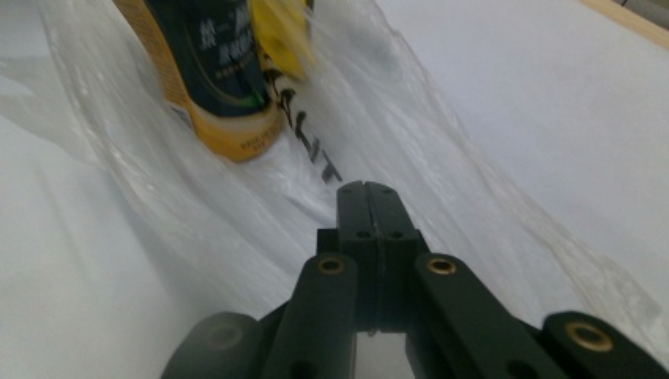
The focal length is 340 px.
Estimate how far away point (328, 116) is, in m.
0.207
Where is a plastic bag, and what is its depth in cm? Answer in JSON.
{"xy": [235, 215], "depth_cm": 18.4}
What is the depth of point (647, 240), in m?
0.182
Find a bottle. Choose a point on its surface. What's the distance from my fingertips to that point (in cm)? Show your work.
Where the fingertips would meet: pixel (361, 209), depth ≈ 11.2 cm
Bottle: pixel (193, 33), depth ≈ 13.1 cm
Ahead = object depth - fingertip depth = 13.1 - 11.2 = 1.9 cm
Right of the fingertips ≈ -6.3 cm
Down from the fingertips ≈ -6.6 cm
Straight-line distance = √(ahead² + right² + down²) = √(1.9² + (-6.3)² + (-6.6)²) = 9.3 cm
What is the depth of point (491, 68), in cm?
24.9
